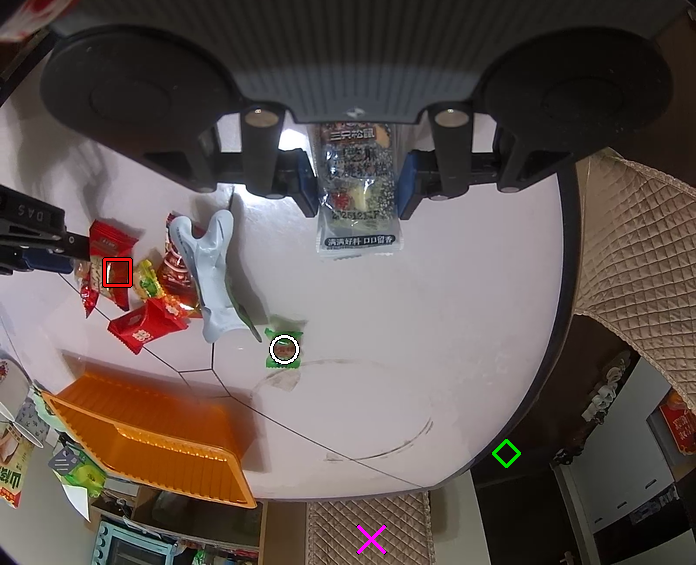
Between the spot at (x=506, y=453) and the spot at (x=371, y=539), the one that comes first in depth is the spot at (x=371, y=539).
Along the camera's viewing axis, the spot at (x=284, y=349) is 26.2cm out.
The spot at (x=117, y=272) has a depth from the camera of 20.4cm.
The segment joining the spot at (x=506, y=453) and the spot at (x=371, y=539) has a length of 166.6cm.
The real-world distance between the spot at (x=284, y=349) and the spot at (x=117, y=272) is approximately 15.4cm.
